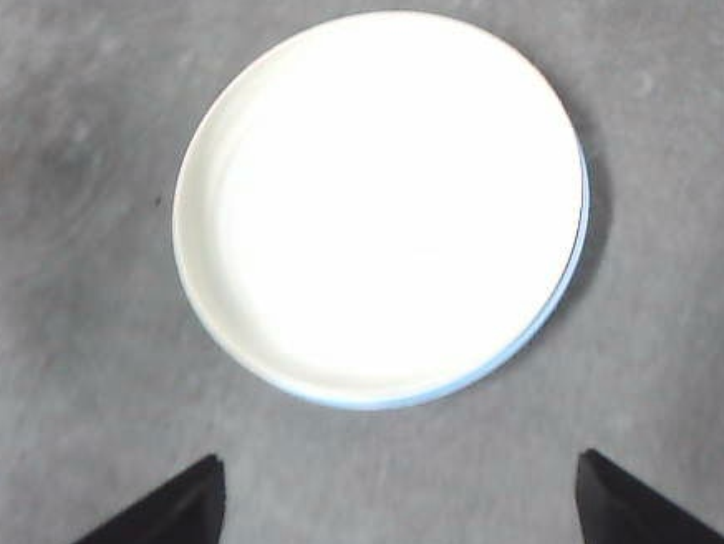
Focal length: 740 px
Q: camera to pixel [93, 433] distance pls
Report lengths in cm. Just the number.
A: 39.8
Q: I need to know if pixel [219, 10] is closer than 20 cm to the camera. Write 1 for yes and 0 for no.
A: 0
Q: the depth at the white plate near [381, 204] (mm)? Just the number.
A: 398
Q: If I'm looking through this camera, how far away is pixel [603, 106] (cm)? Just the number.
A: 39.0
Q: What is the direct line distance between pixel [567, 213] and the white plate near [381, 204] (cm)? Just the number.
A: 10.0
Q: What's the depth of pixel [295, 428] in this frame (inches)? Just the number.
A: 14.5
